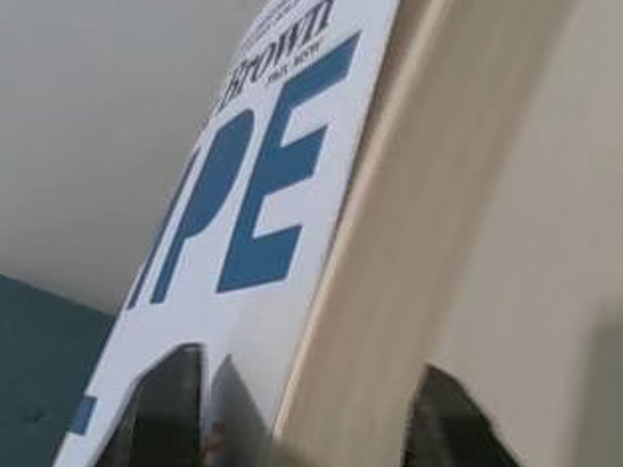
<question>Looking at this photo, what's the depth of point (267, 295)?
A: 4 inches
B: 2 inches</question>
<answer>A: 4 inches</answer>
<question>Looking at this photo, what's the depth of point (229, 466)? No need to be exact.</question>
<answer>3 inches.</answer>
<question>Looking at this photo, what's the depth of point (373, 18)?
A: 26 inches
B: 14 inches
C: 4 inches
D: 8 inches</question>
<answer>C: 4 inches</answer>
